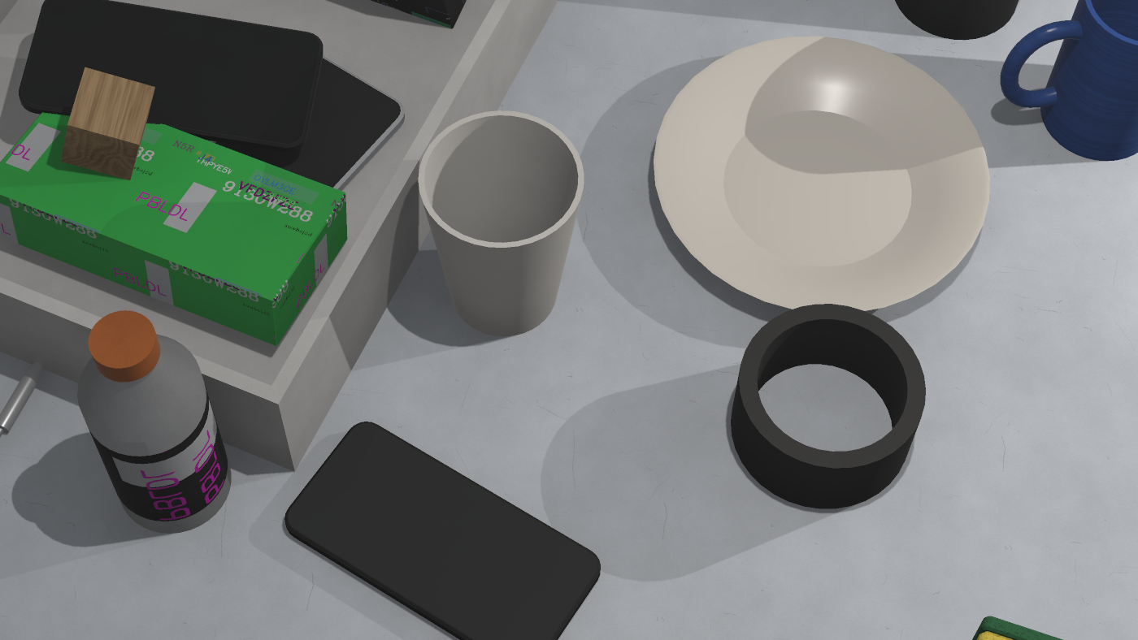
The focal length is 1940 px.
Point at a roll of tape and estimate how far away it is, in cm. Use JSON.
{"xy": [847, 351], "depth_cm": 102.2}
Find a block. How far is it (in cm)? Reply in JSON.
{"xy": [107, 123], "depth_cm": 100.1}
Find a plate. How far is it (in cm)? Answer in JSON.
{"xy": [822, 174], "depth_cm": 109.8}
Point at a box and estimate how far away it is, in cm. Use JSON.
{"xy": [179, 224], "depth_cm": 101.6}
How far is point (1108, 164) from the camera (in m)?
1.109
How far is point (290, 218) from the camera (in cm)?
102.4
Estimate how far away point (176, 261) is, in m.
1.002
